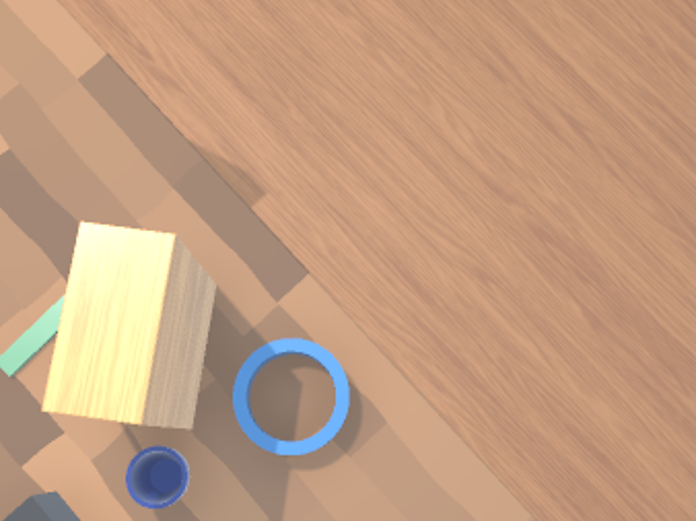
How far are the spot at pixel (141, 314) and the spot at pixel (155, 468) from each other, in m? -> 0.20 metres
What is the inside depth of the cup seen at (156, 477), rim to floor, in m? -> 0.04 metres
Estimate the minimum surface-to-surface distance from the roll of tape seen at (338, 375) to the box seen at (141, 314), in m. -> 0.03 metres
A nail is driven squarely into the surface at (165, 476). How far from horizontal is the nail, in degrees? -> 89°
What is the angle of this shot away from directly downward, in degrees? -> 13°
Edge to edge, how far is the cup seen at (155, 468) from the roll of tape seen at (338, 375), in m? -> 0.05 metres
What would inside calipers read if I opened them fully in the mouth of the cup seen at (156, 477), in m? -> 0.04 metres
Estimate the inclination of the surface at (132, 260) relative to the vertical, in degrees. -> 90°
